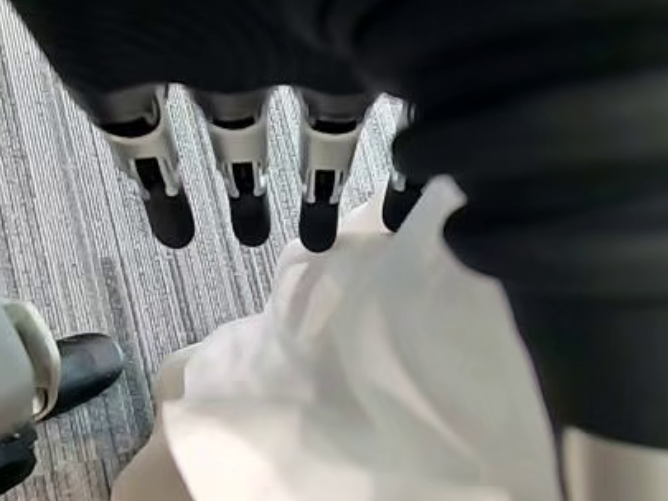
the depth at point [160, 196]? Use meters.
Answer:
Approximately 0.147 m
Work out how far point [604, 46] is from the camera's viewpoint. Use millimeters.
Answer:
Approximately 53 mm
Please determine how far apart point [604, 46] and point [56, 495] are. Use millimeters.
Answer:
Approximately 618 mm
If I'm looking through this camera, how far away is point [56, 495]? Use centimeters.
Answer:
Approximately 49.1 cm
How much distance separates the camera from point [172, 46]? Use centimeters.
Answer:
Approximately 8.2 cm
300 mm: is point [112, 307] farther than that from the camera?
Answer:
Yes
